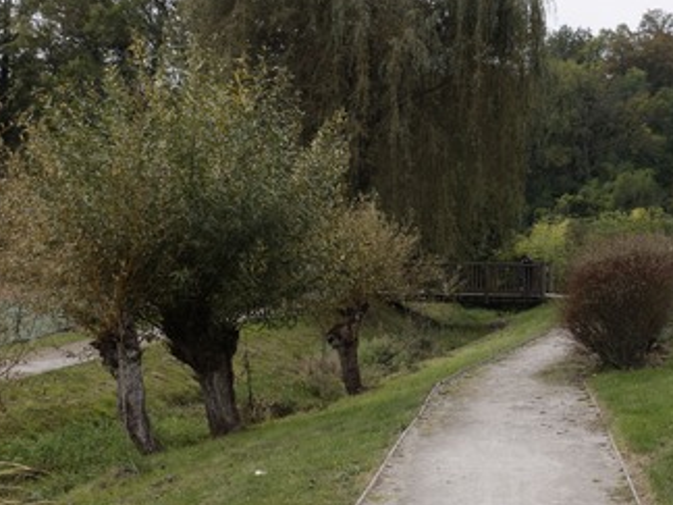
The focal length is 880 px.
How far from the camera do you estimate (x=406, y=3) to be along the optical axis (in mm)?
21020

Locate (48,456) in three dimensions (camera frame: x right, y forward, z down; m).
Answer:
(-3.96, 13.13, 2.85)

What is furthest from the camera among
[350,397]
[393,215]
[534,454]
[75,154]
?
[393,215]

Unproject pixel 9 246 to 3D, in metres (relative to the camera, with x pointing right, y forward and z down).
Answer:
(-3.27, 9.59, -0.07)

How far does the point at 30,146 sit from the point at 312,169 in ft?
11.6

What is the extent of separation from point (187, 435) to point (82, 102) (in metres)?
5.23

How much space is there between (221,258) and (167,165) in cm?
140

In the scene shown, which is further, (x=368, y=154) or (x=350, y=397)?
(x=368, y=154)

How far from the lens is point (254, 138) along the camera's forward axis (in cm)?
1182

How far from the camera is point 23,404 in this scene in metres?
14.6

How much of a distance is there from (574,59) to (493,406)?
207 ft

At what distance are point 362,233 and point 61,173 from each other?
5108 millimetres

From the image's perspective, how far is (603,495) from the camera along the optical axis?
7.02m

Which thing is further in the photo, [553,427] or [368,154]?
[368,154]

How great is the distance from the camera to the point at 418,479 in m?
7.96

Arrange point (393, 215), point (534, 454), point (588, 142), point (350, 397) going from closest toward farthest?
point (534, 454), point (350, 397), point (393, 215), point (588, 142)

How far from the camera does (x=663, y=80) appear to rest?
6852 cm

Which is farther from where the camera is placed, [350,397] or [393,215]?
[393,215]

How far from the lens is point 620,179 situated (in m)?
47.2

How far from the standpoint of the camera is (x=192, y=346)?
41.0ft

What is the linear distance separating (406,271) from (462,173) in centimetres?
499

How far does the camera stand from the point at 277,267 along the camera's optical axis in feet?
38.8

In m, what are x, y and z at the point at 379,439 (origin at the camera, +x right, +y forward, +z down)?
(0.48, 9.72, 2.05)
